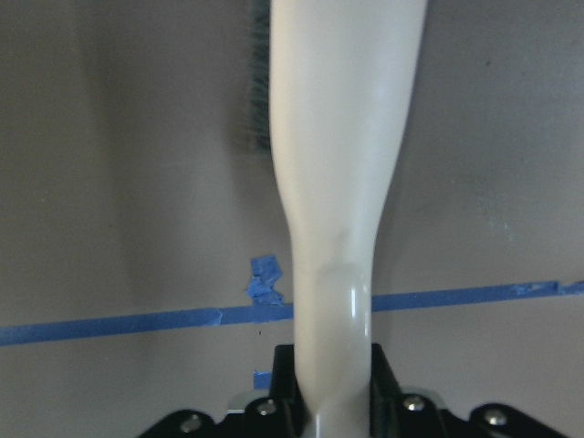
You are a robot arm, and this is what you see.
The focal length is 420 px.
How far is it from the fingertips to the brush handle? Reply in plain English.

About 4.5 inches.

